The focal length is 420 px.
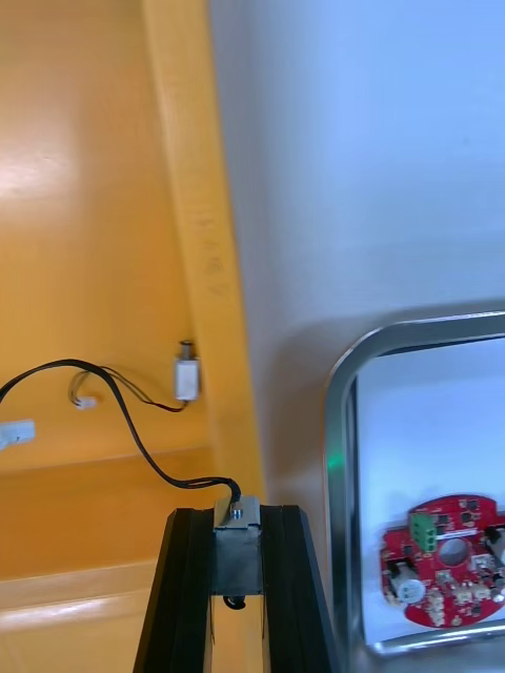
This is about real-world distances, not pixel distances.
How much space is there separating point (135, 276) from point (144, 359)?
0.137ft

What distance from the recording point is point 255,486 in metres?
0.152

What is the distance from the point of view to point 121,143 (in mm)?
174

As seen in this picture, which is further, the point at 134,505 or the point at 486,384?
the point at 486,384

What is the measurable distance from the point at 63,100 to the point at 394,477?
0.821 feet

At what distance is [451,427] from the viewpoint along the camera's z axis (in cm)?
22.8

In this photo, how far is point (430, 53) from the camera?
0.560 ft

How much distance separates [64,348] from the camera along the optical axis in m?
0.201

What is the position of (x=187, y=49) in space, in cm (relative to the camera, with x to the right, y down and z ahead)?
(-1.4, -7.3, 10.8)

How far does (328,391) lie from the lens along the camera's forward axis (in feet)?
0.608

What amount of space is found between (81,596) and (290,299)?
0.514 ft

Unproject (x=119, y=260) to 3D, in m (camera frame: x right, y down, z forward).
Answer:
(-0.056, -0.030, 0.189)

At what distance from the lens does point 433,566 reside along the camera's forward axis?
249mm

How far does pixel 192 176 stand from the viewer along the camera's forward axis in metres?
0.118

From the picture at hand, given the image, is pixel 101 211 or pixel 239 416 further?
pixel 101 211

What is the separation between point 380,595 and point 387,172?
25.6 cm

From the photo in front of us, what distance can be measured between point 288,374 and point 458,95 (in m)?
0.148

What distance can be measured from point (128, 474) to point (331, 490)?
0.339 ft

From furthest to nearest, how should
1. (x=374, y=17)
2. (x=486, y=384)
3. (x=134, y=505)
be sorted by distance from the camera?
(x=486, y=384), (x=134, y=505), (x=374, y=17)

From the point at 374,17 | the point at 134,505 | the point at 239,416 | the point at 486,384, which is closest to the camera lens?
the point at 239,416

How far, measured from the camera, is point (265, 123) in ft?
0.578

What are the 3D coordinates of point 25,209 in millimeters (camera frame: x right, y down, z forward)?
(-95, -51, 180)

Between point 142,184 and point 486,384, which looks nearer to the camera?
point 142,184
